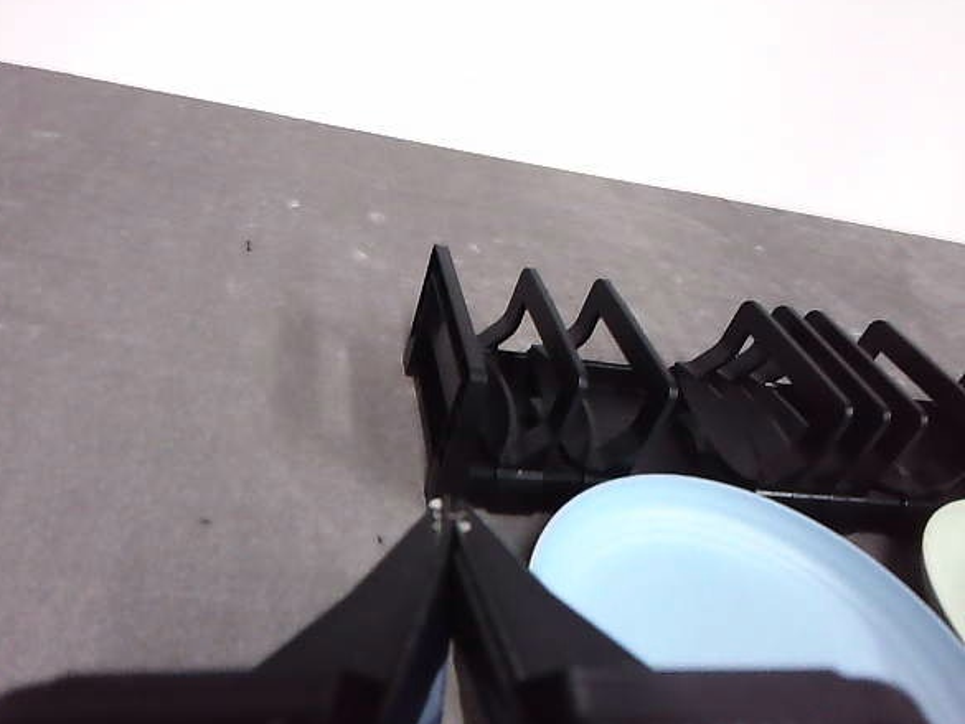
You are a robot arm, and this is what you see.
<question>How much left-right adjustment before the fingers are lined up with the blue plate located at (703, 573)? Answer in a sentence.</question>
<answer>The lateral offset of the blue plate from the gripper fingertips is 12.1 cm to the right.</answer>
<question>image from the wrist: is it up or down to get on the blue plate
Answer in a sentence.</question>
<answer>In the camera picture, the jaws need to travel toward the blue plate by going down.</answer>
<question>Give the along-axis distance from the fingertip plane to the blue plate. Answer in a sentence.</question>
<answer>The remaining forward travel before the fingers are even with the blue plate is 18.8 cm.</answer>
